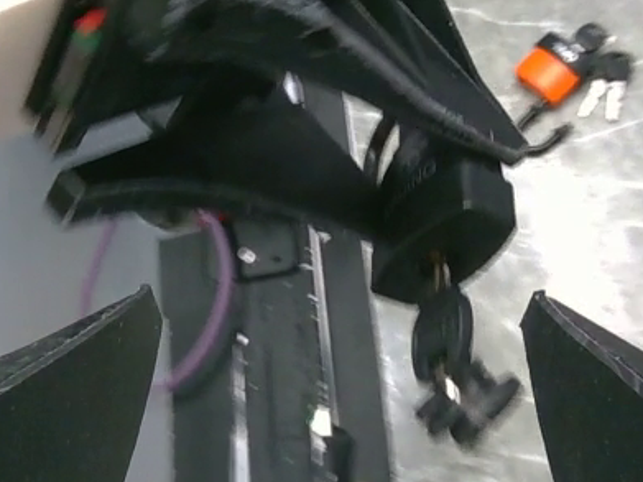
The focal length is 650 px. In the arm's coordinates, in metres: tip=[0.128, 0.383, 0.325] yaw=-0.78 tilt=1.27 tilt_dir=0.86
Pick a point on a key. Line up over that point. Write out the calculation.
Key: pixel (444, 329)
Going straight down, the gripper lands at: (463, 430)
Offset right in the image ~ 0.019 m, ignoring height (the point only appears left of the landing spot because of the viewpoint)
Offset up in the image ~ 0.005 m
Image right, in the arm's axes = (cos(yaw), sin(yaw)) = (cos(-0.78), sin(-0.78)) = (0.711, -0.703)
Image up, in the arm's axes = (-sin(yaw), cos(yaw)) = (0.703, 0.711)
Move = offset right * image right + offset up * image up = 0.019 * (0.711, -0.703) + 0.005 * (0.703, 0.711) = (0.017, -0.010) m
Target = tip + move = (0.128, 0.383) + (0.017, -0.010) = (0.145, 0.373) m
Distance to move = sqrt(0.017**2 + (-0.010)**2) = 0.01972 m
Lined up before moving (within 0.02 m)? 0.01972 < 0.02, so yes
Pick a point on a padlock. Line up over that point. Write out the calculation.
Padlock: pixel (441, 221)
Going straight down, the gripper lands at: (463, 430)
Offset right in the image ~ 0.020 m, ignoring height (the point only appears left of the landing spot because of the viewpoint)
Offset up in the image ~ 0.035 m
Image right, in the arm's axes = (cos(yaw), sin(yaw)) = (cos(-0.78), sin(-0.78)) = (0.711, -0.703)
Image up, in the arm's axes = (-sin(yaw), cos(yaw)) = (0.703, 0.711)
Move = offset right * image right + offset up * image up = 0.020 * (0.711, -0.703) + 0.035 * (0.703, 0.711) = (0.039, 0.011) m
Target = tip + move = (0.128, 0.383) + (0.039, 0.011) = (0.167, 0.394) m
Distance to move = sqrt(0.039**2 + 0.011**2) = 0.041 m
Lined up before moving (within 0.02 m)? 0.041 >= 0.02, so no
